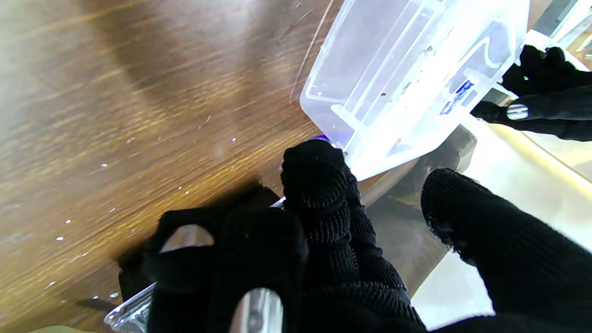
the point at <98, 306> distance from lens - 19.6 centimeters
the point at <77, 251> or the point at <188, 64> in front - the point at <188, 64>
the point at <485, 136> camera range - 75.5 centimeters
